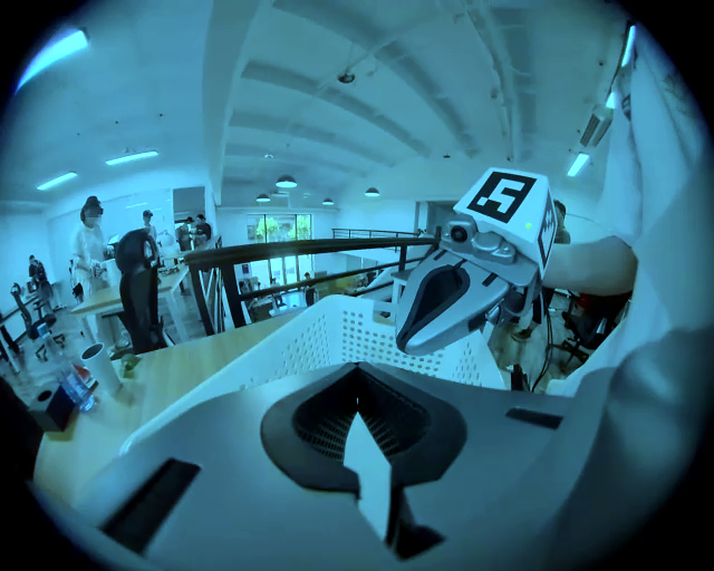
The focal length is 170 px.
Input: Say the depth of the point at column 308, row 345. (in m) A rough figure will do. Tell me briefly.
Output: 0.3 metres.
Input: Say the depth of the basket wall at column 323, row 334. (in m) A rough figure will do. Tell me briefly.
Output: 0.3 metres.
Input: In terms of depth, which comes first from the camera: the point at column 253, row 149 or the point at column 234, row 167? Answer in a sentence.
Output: The point at column 253, row 149 sits closer.
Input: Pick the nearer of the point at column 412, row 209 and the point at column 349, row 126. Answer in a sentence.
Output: The point at column 349, row 126 is closer to the camera.
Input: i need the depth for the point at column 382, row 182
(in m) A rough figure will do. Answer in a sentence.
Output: That's 5.9 metres.
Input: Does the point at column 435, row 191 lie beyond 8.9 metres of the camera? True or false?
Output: false
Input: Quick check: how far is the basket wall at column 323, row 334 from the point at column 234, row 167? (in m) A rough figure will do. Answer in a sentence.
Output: The distance is about 6.5 metres.
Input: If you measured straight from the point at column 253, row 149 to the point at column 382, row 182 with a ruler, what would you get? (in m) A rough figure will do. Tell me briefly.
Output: Best guess: 4.6 metres.
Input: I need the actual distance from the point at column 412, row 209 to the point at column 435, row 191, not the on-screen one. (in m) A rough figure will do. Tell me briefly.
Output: Best guess: 1.1 metres.
